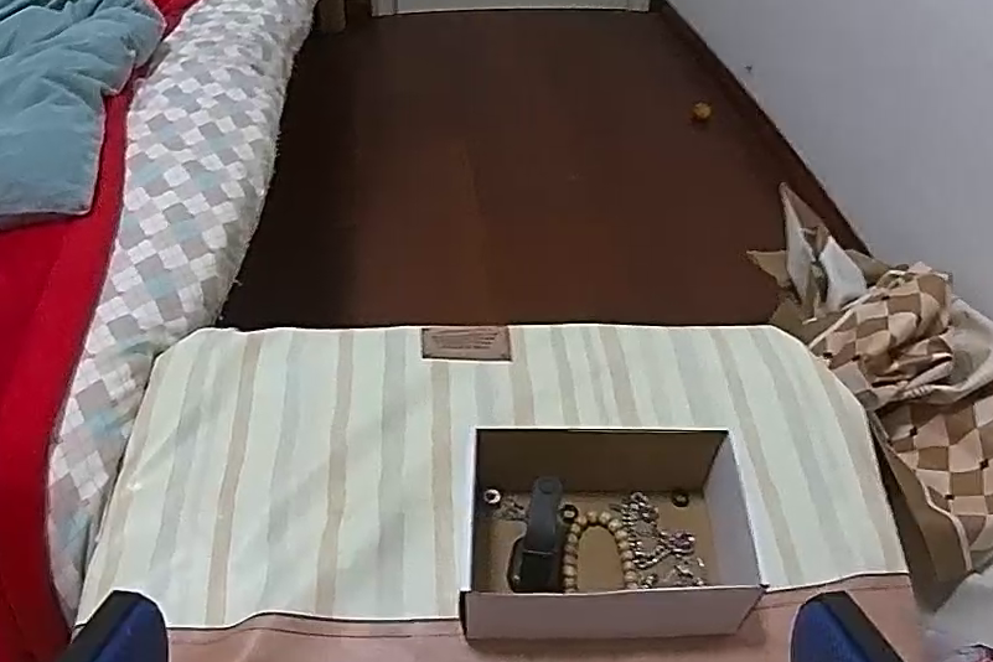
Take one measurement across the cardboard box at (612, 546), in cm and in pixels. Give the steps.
True span ≈ 14.1 cm
Opposite edges: (612, 429), (612, 639)
Span in the image = 639 - 429 = 210 px
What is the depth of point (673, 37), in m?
2.249
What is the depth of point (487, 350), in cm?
64.7
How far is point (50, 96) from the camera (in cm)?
74.1
